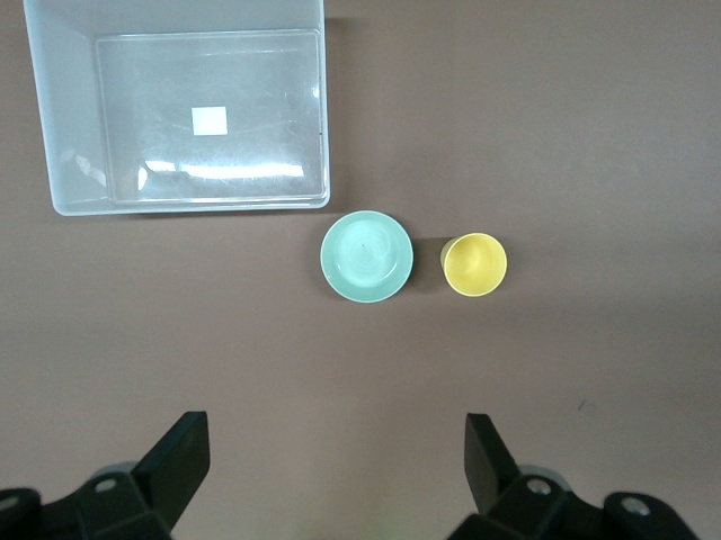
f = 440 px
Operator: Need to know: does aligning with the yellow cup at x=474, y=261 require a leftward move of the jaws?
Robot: No.
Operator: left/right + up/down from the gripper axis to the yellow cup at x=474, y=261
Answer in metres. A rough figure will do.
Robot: 0.15 metres right and 0.04 metres up.
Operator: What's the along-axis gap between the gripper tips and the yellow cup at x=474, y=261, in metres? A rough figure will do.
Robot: Roughly 0.41 metres.
